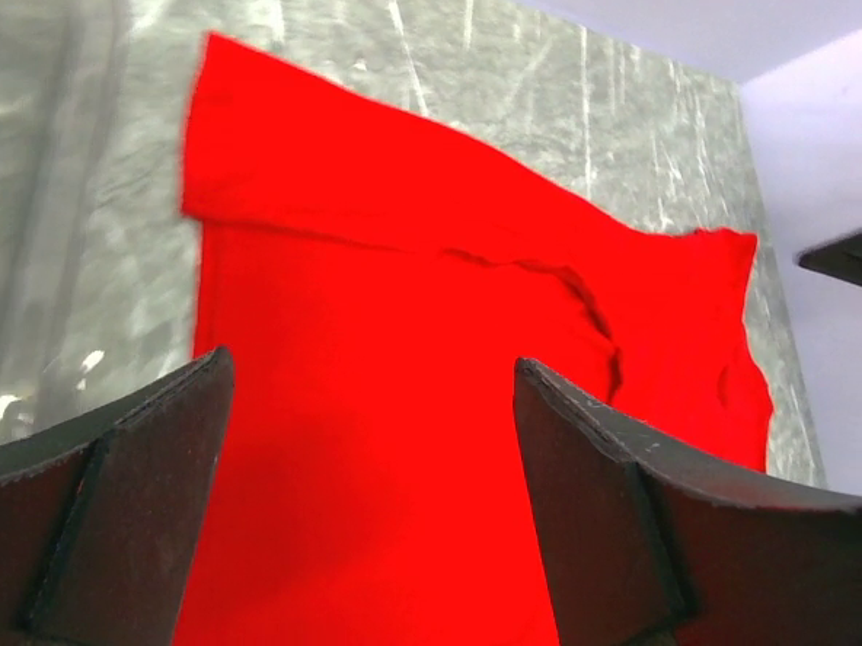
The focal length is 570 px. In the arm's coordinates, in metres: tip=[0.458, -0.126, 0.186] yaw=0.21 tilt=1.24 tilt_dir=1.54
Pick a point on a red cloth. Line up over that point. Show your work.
Red cloth: pixel (388, 259)
Spot straight below the gripper: (192, 413)
Offset right in the picture ≈ 0.110 m
Offset up in the picture ≈ 0.103 m
Picture right, in the arm's axes = (cos(yaw), sin(yaw)) = (cos(0.21), sin(0.21)) = (0.978, 0.208)
Picture up, in the arm's axes = (-sin(yaw), cos(yaw)) = (-0.208, 0.978)
Move = offset right · picture right + offset up · picture up = 0.110 · (0.978, 0.208) + 0.103 · (-0.208, 0.978) = (0.086, 0.124) m
Target = tip + move = (0.458, -0.126) + (0.086, 0.124) = (0.544, -0.002) m
Distance to move = √(0.086² + 0.124²) = 0.151 m
Lined up before the move (within 0.02 m)? 0.151 ≥ 0.02, so no
